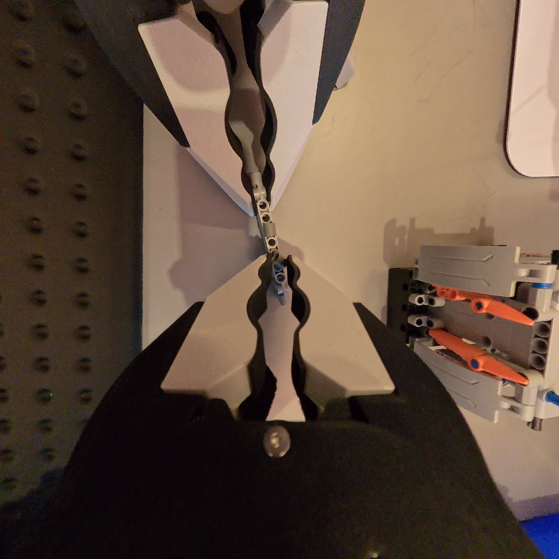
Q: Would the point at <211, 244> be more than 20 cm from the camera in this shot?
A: no
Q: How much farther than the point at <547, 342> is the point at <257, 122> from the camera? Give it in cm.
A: roughly 5.6 cm
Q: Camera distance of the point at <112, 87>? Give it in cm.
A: roughly 13.5 cm
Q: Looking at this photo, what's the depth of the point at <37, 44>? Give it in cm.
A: roughly 12.4 cm
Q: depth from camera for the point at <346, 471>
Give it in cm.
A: roughly 4.5 cm
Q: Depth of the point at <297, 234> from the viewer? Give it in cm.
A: roughly 18.0 cm
